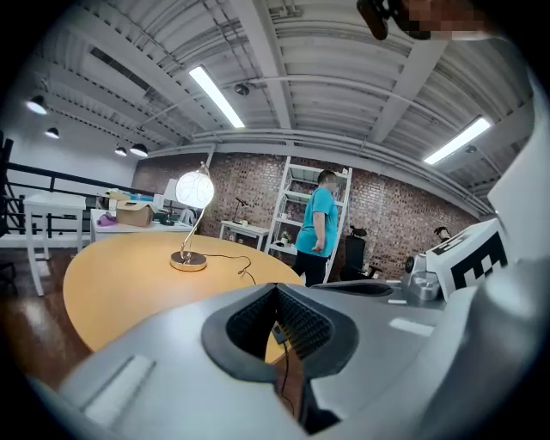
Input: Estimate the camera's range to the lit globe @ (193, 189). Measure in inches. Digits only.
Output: 14.3
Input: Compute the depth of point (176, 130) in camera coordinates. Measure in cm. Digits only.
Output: 277.3
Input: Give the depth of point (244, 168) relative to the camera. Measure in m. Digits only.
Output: 2.825
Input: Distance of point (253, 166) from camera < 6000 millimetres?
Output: yes
